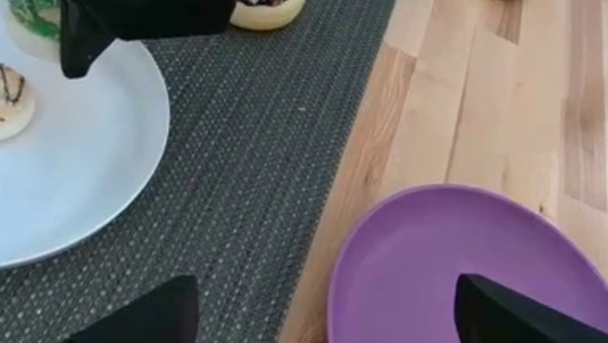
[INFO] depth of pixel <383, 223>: 310 millimetres
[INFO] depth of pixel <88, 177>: 283 millimetres
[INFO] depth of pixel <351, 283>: 286 millimetres
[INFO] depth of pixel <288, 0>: 382 millimetres
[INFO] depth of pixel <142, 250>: 274 millimetres
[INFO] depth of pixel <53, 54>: 271 millimetres
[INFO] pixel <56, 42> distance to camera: 267 millimetres
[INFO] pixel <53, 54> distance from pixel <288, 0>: 175 millimetres
